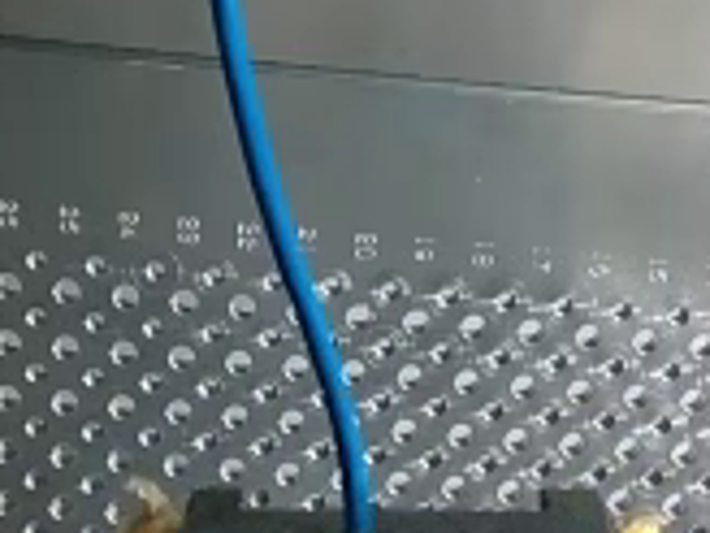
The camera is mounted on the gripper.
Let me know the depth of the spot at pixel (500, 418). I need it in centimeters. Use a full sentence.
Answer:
From the lens, the spot at pixel (500, 418) is about 45.5 centimeters away.
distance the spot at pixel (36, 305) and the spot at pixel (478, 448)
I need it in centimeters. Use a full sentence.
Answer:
The distance separating the spot at pixel (36, 305) and the spot at pixel (478, 448) is roughly 16.1 centimeters.
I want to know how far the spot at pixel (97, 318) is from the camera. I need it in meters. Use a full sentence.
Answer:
The spot at pixel (97, 318) is at a depth of 0.451 meters.
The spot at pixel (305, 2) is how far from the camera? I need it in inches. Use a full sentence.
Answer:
The spot at pixel (305, 2) is at a depth of 16.7 inches.
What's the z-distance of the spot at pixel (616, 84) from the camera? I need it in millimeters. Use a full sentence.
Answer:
Looking through the camera, the spot at pixel (616, 84) is about 429 millimeters away.
